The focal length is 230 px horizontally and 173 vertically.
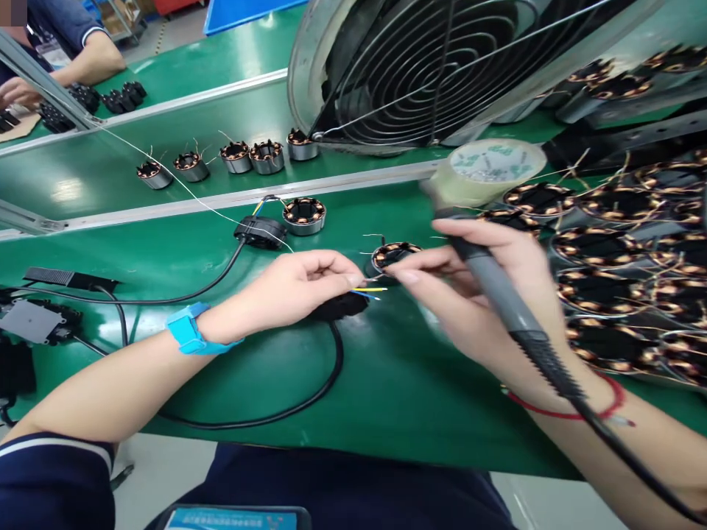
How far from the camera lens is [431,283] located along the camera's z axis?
0.631 ft

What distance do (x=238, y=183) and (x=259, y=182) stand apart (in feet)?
0.133

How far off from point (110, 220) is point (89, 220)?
56mm

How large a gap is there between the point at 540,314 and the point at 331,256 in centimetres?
11.6

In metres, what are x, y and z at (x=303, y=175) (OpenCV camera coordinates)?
(-0.087, -0.221, 0.427)

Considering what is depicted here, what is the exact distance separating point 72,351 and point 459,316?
0.470 meters

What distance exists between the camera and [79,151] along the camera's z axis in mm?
368

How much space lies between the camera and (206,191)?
0.368 metres

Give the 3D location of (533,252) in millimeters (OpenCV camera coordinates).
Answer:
(89, -10, 185)

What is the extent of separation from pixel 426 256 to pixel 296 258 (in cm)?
9.3

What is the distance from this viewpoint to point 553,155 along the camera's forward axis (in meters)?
0.400

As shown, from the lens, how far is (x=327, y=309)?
0.689ft

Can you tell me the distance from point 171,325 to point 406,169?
0.404 metres

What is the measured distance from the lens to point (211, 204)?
1.005 feet

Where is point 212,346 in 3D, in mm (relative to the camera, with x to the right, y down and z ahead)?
(-104, 87, 156)

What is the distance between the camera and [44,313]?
0.559 feet

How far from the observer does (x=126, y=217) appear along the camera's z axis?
0.971 feet

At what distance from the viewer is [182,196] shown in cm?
36.0

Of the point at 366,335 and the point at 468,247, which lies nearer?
the point at 468,247
